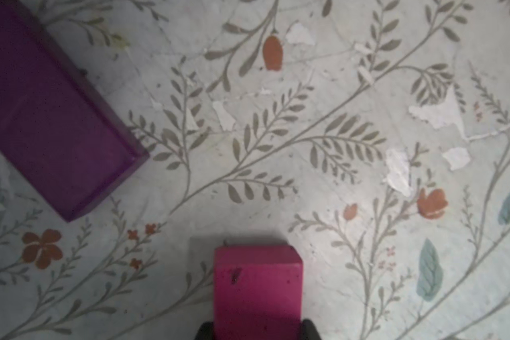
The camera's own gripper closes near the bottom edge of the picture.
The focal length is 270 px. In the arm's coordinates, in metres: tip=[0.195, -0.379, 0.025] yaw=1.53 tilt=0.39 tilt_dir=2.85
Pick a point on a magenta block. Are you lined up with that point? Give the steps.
Magenta block: at (258, 288)
Spot straight below the gripper: (254, 334)
Gap right in the picture ≈ 0.001 m
Gap up in the picture ≈ 0.021 m
Picture right, in the arm's axes = (cos(yaw), sin(yaw)) = (cos(1.53), sin(1.53)) = (0.041, 0.999)
Picture up, in the arm's axes = (-sin(yaw), cos(yaw)) = (-0.999, 0.041)
Move = gap right × picture right + gap up × picture up = 0.001 × (0.041, 0.999) + 0.021 × (-0.999, 0.041) = (-0.021, 0.002) m
Goal = tip + move = (0.195, -0.379) + (-0.021, 0.002) = (0.174, -0.377) m
Length of the move = √((-0.021)² + 0.002²) = 0.021 m
Lined up (within 0.02 m)? 0.021 ≥ 0.02, so no
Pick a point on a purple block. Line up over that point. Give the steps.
Purple block: at (23, 100)
Spot straight below the gripper: (254, 334)
Gap right in the picture ≈ -0.064 m
Gap up in the picture ≈ 0.073 m
Picture right, in the arm's axes = (cos(yaw), sin(yaw)) = (cos(1.53), sin(1.53)) = (0.041, 0.999)
Picture up, in the arm's axes = (-sin(yaw), cos(yaw)) = (-0.999, 0.041)
Move = gap right × picture right + gap up × picture up = -0.064 × (0.041, 0.999) + 0.073 × (-0.999, 0.041) = (-0.076, -0.061) m
Goal = tip + move = (0.195, -0.379) + (-0.076, -0.061) = (0.119, -0.440) m
Length of the move = √((-0.076)² + (-0.061)²) = 0.097 m
Lined up already (within 0.02 m)? 0.097 ≥ 0.02, so no
